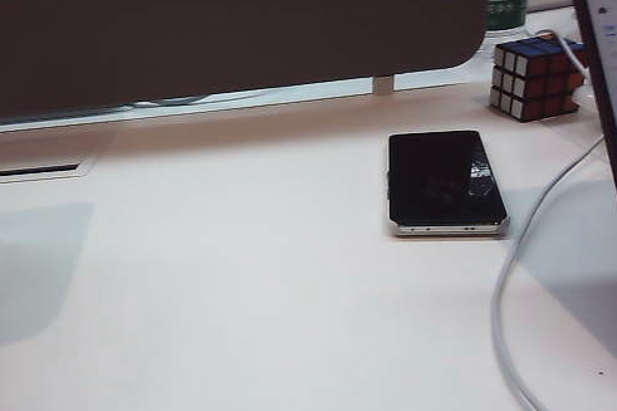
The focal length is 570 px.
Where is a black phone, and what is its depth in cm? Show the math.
Position in the image: (445, 181)
Edge pixels: (387, 184), (496, 184)
Span in pixels = 496 − 387 = 109 px
Real span ≈ 7.6 cm
Depth = focal length × real span / span in pixels = 570 × 7.6 / 109 = 39.7 cm
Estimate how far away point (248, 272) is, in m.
0.378
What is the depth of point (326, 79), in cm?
62.5
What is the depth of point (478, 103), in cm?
57.9
